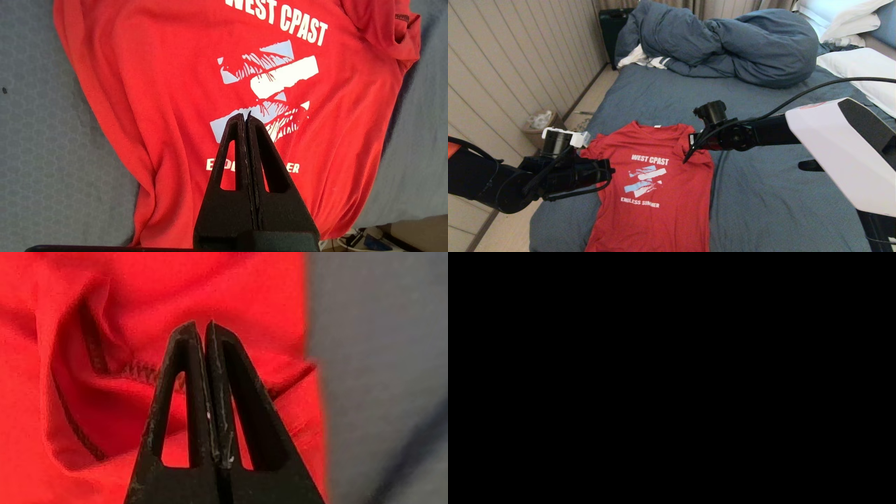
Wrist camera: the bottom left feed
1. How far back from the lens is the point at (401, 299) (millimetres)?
189
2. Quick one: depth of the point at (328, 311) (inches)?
7
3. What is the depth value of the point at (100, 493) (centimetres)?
19
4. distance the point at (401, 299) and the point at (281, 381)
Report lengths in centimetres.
7
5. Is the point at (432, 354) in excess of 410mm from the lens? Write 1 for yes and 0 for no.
0
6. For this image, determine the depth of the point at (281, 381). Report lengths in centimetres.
16
